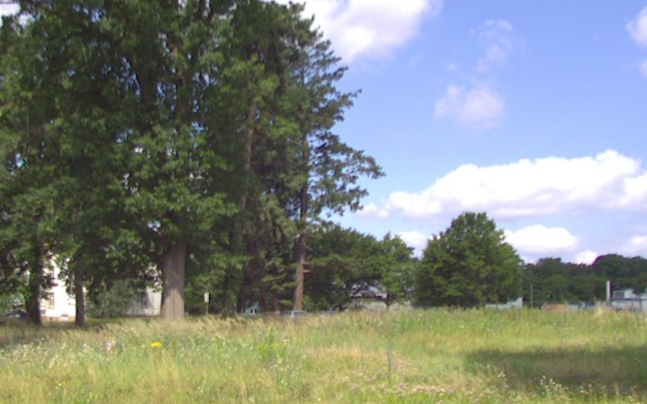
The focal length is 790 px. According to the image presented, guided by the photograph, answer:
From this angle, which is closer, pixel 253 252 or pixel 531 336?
pixel 531 336

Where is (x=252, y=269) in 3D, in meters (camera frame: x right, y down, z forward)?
(-3.98, 3.65, 44.08)

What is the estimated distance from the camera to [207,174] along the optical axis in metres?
39.2

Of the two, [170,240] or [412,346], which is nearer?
[412,346]

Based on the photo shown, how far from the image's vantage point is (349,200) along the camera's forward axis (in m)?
78.3

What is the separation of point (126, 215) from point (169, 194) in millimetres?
2556

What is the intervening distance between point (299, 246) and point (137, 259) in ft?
152

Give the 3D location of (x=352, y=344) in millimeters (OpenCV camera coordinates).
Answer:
(797, 3958, 22645)

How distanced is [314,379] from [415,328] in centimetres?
1784

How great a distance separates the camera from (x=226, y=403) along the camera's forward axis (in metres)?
11.7

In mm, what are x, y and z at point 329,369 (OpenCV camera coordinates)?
(127, 3519, 17099)

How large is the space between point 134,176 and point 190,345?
15211 mm

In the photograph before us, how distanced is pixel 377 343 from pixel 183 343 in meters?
6.26

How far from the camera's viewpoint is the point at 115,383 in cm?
1257

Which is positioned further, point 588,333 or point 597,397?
point 588,333

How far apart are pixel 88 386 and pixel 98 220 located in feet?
77.9

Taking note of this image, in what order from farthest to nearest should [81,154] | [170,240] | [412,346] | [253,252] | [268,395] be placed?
[253,252] > [81,154] > [170,240] > [412,346] > [268,395]

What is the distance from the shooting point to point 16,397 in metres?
11.1

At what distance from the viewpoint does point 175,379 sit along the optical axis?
13.4m

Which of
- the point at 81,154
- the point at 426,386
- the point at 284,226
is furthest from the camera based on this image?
the point at 284,226

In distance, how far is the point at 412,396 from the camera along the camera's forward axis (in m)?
11.9

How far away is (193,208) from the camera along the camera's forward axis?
111ft

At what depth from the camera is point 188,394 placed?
1232cm
